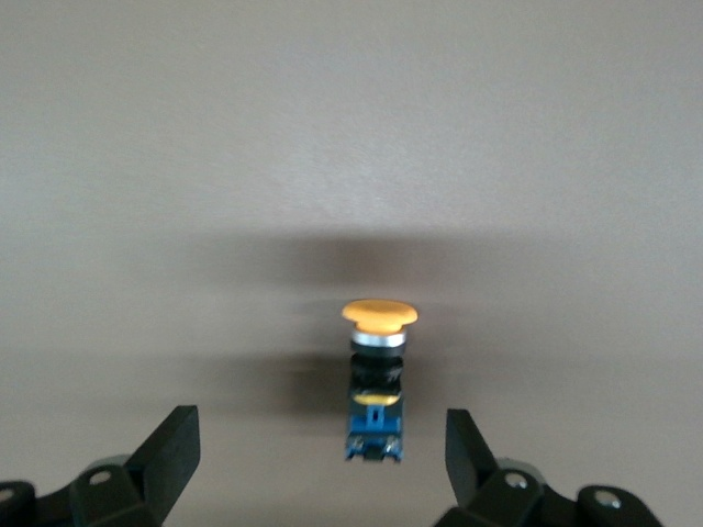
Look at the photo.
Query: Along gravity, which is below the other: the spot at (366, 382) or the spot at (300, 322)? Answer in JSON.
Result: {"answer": "spot at (300, 322)"}
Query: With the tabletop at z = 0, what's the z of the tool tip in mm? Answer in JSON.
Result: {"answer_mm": 81}
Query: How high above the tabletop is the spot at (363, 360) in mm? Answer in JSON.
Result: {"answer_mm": 26}
